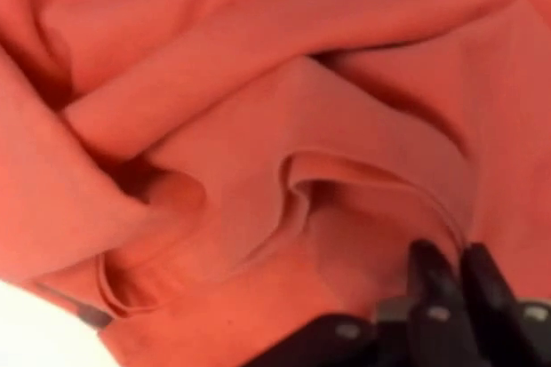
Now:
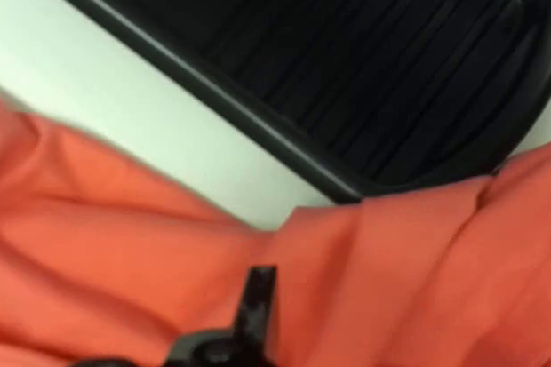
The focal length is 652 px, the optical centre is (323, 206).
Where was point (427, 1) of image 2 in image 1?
out of view
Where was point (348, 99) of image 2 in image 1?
out of view
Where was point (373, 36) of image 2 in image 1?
out of view
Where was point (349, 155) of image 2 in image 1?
out of view
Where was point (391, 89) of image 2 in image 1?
out of view
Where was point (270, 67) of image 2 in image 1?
out of view
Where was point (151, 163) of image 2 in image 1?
out of view
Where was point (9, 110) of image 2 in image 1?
out of view
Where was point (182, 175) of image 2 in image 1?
out of view
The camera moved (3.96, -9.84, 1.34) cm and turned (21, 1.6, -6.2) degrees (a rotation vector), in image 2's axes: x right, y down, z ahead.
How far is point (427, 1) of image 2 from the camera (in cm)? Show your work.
Same point in image 1: out of view, so can't triangulate
Depth ≈ 29.5 cm
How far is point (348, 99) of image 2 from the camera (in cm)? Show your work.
Same point in image 1: out of view, so can't triangulate
Depth ≈ 28.6 cm
